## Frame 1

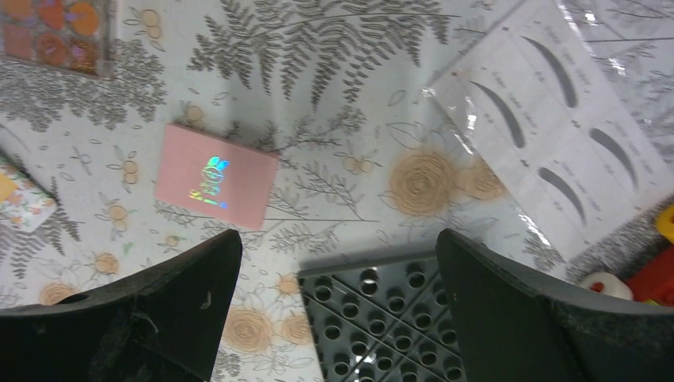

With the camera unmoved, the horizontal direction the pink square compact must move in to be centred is right.
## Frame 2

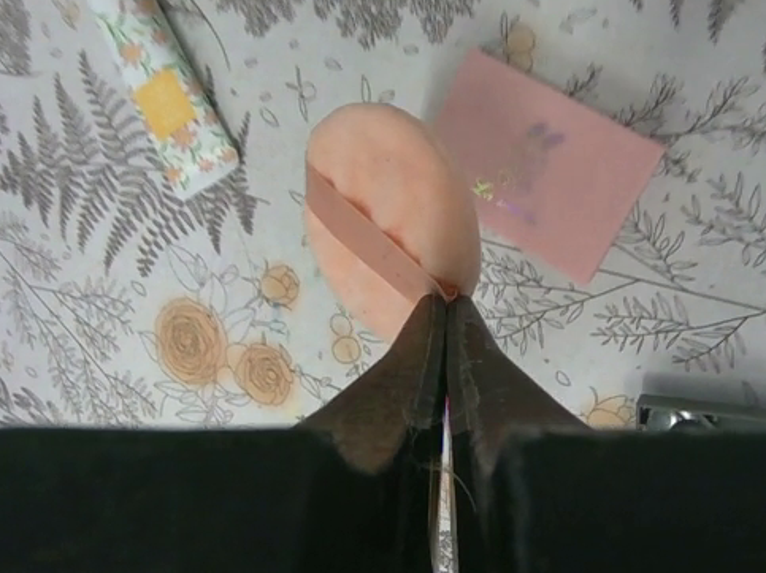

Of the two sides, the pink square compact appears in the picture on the right.
